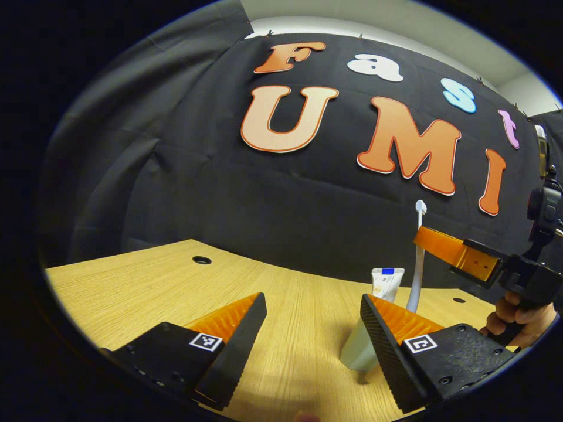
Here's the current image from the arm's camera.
Operator: What's the camera depth reading for the cup at x=359, y=347?
[A] 18.0 cm
[B] 12.3 cm
[C] 26.4 cm
Robot: [A] 18.0 cm
Operator: i need the depth for pixel x=451, y=150
[A] 13.9 cm
[B] 20.8 cm
[C] 31.2 cm
[D] 46.8 cm
Robot: [D] 46.8 cm
Operator: depth from camera for pixel x=324, y=85
[A] 56.5 cm
[B] 30.5 cm
Robot: [A] 56.5 cm
Operator: Judging by depth only, is pixel x=403, y=97 nearer to the viewer than pixel x=163, y=207?
[A] No
[B] Yes
Robot: [B] Yes
Operator: Let me check the distance from pixel x=324, y=85 to pixel x=272, y=217.
[A] 61.4 cm
[B] 125.2 cm
[C] 14.7 cm
[D] 30.1 cm
Robot: [A] 61.4 cm
Operator: Estimate how far from the lens pixel x=272, y=217 is.
[A] 32.9 cm
[B] 63.9 cm
Robot: [B] 63.9 cm
Operator: Find the depth of pixel x=415, y=320.
[A] 13.1 cm
[B] 7.7 cm
Robot: [B] 7.7 cm
Operator: what depth is pixel x=363, y=123 at
[A] 110.1 cm
[B] 27.2 cm
[C] 54.7 cm
[D] 221.6 cm
Robot: [C] 54.7 cm
